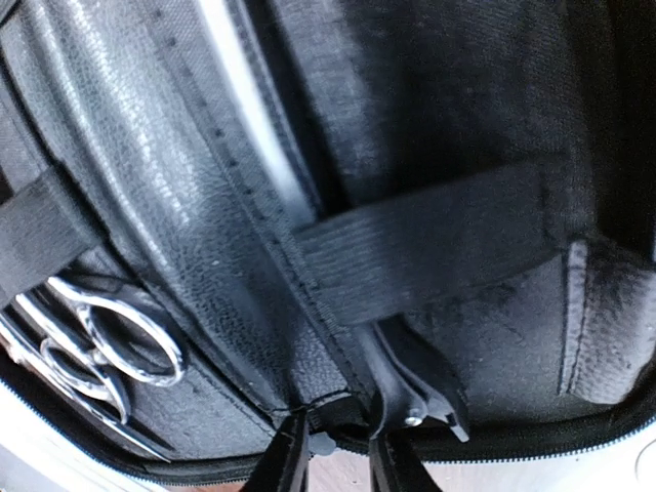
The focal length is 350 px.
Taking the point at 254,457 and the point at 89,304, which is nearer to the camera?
the point at 89,304

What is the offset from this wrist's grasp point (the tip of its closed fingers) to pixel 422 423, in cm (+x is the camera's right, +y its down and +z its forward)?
(2.4, -0.3, -0.4)

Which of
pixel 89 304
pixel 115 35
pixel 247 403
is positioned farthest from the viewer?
pixel 247 403

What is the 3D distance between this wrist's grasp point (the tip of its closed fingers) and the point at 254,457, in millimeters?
38

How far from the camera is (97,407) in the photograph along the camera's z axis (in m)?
0.088

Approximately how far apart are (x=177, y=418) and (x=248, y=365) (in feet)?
0.137

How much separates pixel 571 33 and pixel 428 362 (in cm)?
6.5

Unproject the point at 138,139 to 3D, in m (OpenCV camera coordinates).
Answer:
(-0.030, -0.016, 0.047)

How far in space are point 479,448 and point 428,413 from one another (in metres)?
0.026

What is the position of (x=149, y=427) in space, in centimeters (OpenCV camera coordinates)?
(-6.4, 6.4, 9.7)

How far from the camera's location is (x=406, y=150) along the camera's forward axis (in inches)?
1.79

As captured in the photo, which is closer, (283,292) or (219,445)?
(283,292)

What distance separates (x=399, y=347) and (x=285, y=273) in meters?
0.026

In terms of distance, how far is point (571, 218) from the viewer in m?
0.047

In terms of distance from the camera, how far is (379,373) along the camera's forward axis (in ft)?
0.222

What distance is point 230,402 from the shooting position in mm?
85

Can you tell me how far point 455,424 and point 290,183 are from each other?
0.224 ft

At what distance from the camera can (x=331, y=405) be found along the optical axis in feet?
0.278

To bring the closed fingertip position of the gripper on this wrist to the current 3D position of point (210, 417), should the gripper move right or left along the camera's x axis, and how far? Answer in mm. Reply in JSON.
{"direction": "left", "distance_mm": 38}

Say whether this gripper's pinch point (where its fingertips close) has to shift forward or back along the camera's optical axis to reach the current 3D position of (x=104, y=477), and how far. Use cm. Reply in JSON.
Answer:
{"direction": "forward", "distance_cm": 6.4}

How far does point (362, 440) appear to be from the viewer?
9.1 centimetres

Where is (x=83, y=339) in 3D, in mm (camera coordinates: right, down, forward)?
(-65, 25, 72)

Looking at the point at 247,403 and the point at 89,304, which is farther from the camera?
the point at 247,403

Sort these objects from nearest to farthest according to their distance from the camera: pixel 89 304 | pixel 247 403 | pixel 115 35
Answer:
pixel 115 35 → pixel 89 304 → pixel 247 403

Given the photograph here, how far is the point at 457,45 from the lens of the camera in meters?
0.038

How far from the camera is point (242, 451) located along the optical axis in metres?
0.104

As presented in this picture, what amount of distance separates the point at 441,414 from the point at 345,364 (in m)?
0.027
